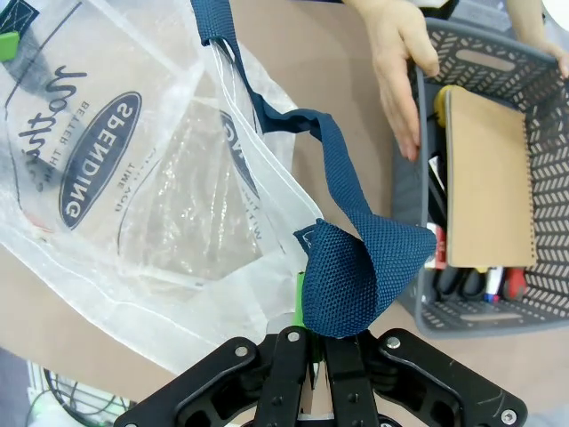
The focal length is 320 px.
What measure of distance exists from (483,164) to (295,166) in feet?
0.82

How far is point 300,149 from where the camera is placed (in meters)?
0.39

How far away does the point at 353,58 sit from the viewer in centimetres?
39.4

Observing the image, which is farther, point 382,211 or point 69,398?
point 69,398

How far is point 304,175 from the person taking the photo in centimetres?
38.3

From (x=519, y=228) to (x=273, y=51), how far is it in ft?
1.36

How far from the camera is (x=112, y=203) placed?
1.212 ft

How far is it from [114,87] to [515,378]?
27.84 inches

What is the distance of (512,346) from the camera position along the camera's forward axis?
341 mm

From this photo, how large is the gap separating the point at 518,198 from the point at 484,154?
82 millimetres

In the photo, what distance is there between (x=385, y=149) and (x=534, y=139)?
0.787 ft

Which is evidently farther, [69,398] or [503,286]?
[69,398]

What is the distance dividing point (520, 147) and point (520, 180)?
0.165 ft

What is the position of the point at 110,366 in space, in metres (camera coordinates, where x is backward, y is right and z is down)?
(-0.357, -0.239, 0.197)

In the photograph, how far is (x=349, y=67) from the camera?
393 millimetres

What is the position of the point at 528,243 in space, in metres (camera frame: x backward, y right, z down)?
(-0.361, 0.331, 0.032)

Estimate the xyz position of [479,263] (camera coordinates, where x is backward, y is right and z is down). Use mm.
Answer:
(-354, 238, 55)

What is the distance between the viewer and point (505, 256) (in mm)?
359

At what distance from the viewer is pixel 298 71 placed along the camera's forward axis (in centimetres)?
39.4

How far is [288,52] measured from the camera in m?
0.40
